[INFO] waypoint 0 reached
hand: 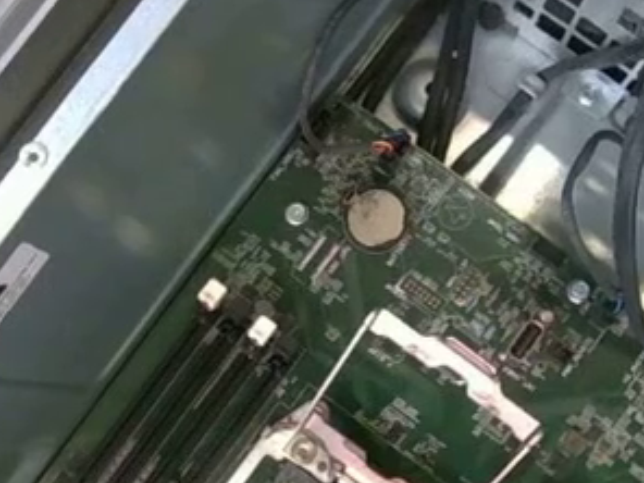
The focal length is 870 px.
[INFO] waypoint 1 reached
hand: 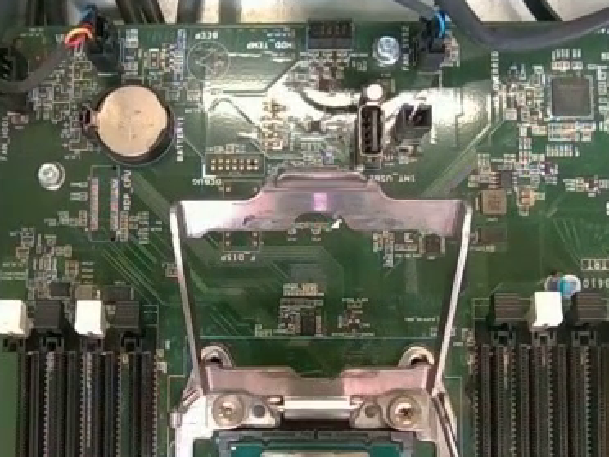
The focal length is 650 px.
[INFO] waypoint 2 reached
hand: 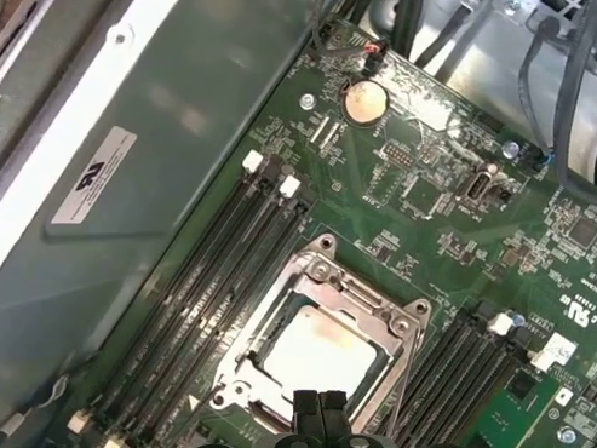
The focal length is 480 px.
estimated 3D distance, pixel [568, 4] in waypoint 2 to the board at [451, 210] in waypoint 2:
11.2 centimetres
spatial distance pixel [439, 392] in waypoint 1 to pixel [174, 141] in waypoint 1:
10.0 centimetres
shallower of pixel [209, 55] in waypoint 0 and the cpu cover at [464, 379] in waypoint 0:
pixel [209, 55] in waypoint 0
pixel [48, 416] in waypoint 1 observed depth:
17.2 centimetres
